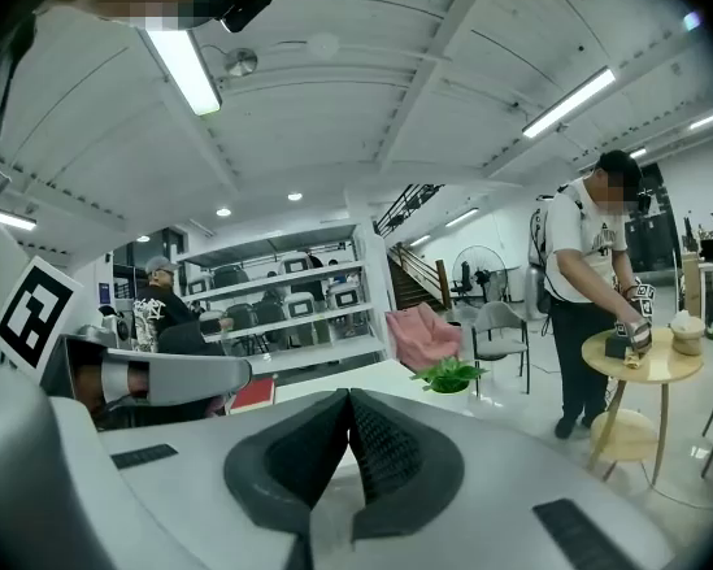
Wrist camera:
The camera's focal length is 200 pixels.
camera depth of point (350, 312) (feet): 6.1
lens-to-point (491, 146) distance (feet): 7.7
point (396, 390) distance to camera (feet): 2.3
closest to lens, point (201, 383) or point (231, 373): point (201, 383)
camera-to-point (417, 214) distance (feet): 17.3
